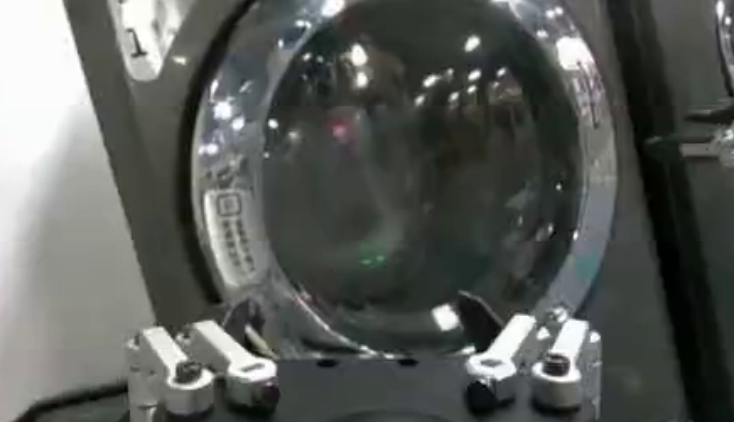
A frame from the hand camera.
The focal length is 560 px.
Of point (110, 237) and the door at (400, 151), the more remote from the camera is point (110, 237).
From the camera's viewpoint, the farther of point (716, 412) and point (393, 345) is point (716, 412).
In this image, the depth of point (63, 326) is roughly one thousand four hundred sixty-two millimetres.
Point (233, 140) sits six hundred thirty-three millimetres from the camera.
The depth of point (326, 78) is six hundred eighty-four millimetres.
distance from the door at (400, 151) to point (716, 412) is roughly five hundred seventy-nine millimetres
The z-distance from the camera to point (336, 179) is six hundred ninety-eight millimetres.
